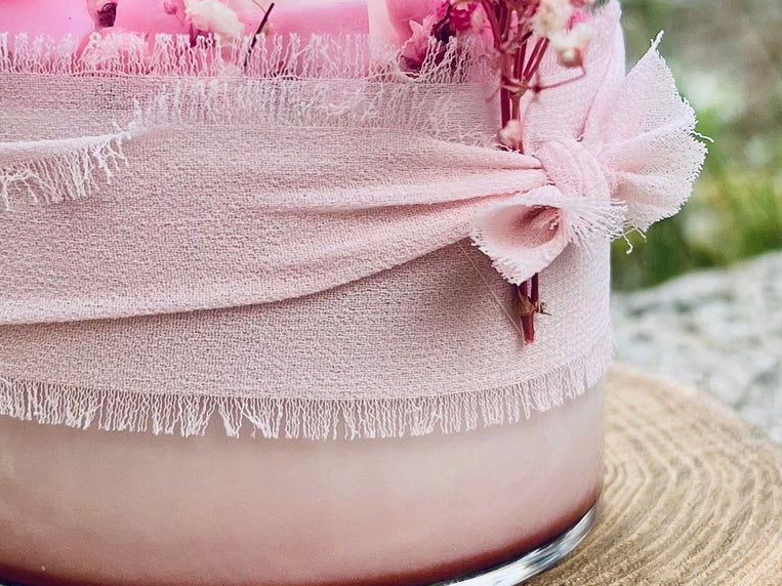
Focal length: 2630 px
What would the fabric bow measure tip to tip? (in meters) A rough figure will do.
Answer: 0.03m
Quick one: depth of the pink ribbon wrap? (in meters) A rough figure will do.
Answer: 0.32m
